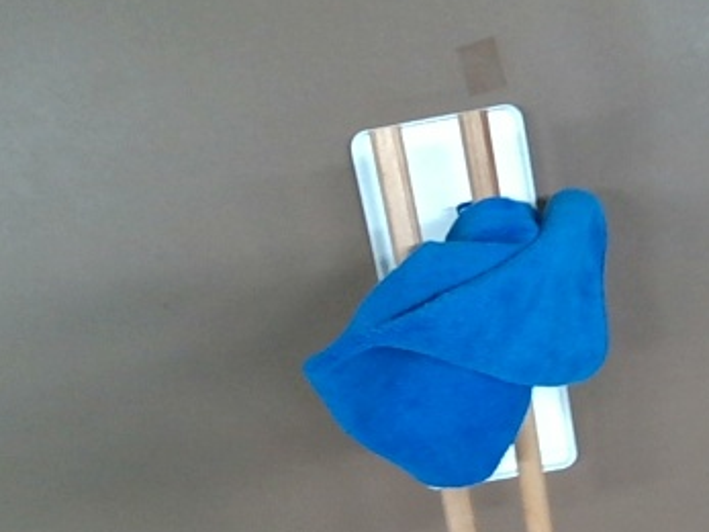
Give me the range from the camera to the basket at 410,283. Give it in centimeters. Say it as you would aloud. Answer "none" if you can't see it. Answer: none
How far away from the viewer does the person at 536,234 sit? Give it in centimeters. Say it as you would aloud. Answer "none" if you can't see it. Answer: none
What's the depth of the spot at 503,156 in this frame? Give it in centimeters. Say it as you would aloud. Answer: Forty-eight centimetres
